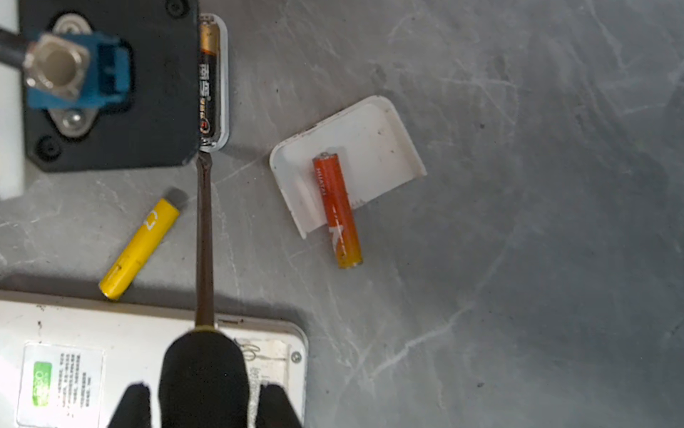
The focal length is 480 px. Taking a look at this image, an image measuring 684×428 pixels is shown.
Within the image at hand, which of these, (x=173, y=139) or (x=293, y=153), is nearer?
(x=173, y=139)

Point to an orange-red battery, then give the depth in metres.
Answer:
[335,214], 0.201 metres

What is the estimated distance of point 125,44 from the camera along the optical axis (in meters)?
0.074

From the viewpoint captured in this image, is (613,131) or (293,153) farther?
(613,131)

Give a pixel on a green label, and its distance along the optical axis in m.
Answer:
(54,379), 0.169 m

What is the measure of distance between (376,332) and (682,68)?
167 millimetres

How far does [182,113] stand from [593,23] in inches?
8.37

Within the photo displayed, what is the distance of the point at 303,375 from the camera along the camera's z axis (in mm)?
196

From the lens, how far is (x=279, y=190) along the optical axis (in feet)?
0.672

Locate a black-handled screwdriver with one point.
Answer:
(205,239)

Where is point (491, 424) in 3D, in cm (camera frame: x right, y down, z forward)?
(5.3, 7.5, 22.9)

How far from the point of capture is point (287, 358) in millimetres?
197

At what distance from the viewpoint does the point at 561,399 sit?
0.236 meters

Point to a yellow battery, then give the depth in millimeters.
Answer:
(138, 250), 183 millimeters

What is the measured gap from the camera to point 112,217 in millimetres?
188

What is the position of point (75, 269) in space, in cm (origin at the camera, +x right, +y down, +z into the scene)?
(-11.1, 2.3, 18.5)

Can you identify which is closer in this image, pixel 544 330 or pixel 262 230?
pixel 262 230

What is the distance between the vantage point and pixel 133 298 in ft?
0.628

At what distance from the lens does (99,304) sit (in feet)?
0.589

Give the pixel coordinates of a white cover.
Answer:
(371, 144)

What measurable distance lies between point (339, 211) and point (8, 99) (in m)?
0.146

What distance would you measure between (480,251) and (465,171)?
0.102 ft
